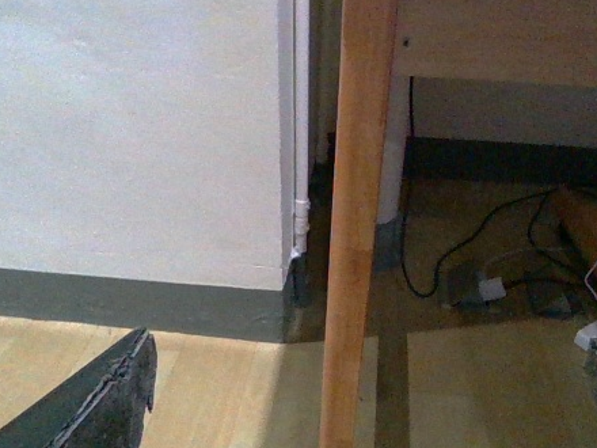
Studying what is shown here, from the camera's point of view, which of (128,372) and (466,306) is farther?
(466,306)

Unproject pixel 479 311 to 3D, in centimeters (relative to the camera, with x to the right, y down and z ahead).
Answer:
(35.3, 17.1, 103.6)

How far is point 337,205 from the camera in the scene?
46.6cm

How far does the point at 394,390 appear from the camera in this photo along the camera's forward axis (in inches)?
33.89

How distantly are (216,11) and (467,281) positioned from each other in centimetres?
73.8

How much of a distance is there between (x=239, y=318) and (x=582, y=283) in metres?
0.727

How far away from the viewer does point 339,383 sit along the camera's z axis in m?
0.569

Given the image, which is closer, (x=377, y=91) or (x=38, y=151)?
(x=377, y=91)

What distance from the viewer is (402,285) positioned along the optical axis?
1.104 meters

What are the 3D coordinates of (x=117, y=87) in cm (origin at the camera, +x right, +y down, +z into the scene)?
(-24.2, -18.2, 73.9)

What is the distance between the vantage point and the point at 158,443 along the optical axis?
0.783 m

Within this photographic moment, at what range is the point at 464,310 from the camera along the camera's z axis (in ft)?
3.412

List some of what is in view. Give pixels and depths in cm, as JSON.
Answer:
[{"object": "white wall", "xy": [92, 82], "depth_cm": 73.8}, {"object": "wooden desk leg", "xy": [356, 202], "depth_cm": 45.8}, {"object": "pale wood floor", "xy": [50, 365], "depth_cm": 89.1}]

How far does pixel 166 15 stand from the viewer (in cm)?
68.7

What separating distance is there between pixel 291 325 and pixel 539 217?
74.3 cm

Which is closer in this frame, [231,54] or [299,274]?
[231,54]

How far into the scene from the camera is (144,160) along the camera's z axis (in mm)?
790

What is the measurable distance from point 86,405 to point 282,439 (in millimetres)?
757
